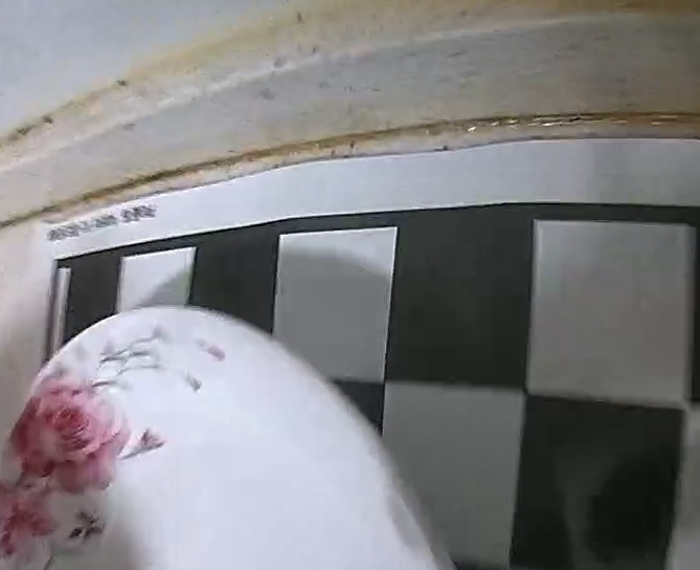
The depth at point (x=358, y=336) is 15.5 cm.
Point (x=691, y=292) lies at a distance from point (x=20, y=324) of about 23.8 cm.
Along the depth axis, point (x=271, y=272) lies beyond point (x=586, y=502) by 5.4 cm.
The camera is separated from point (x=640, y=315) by 12.3 cm.
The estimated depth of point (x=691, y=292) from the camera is 11.9 cm.
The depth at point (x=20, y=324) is 24.1 cm.
